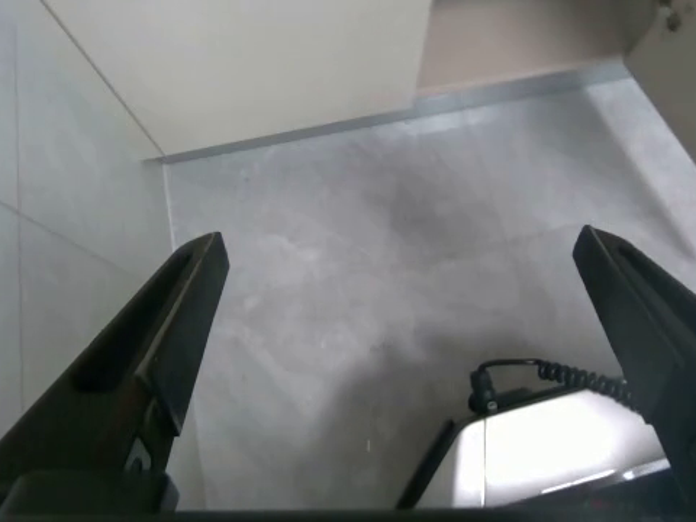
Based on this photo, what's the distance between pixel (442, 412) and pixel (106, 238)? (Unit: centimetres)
They're about 53.2 centimetres apart.
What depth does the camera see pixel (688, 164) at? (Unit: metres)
It's 0.848 metres away.
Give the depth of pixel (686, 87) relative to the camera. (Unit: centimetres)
It's roughly 68.4 centimetres from the lens.
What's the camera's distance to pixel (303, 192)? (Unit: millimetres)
Approximately 846 millimetres.
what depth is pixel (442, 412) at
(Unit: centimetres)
72.8 centimetres.
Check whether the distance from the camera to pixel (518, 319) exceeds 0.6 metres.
yes
